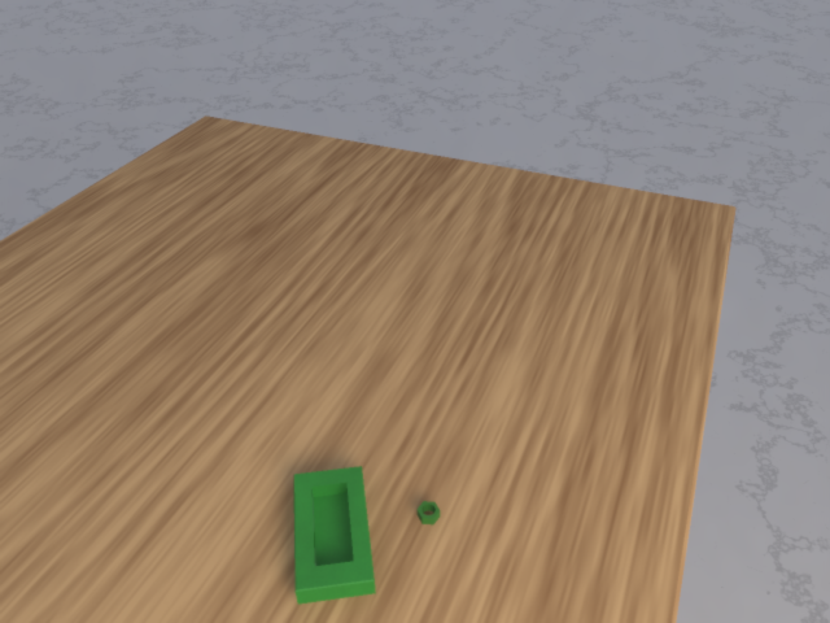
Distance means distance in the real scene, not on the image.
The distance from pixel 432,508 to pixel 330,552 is 5 centimetres.
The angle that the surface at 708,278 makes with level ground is 0 deg.
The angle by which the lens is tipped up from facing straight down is 53 deg.
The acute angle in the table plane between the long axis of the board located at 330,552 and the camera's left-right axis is 82 deg.
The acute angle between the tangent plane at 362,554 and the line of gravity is 90 deg.
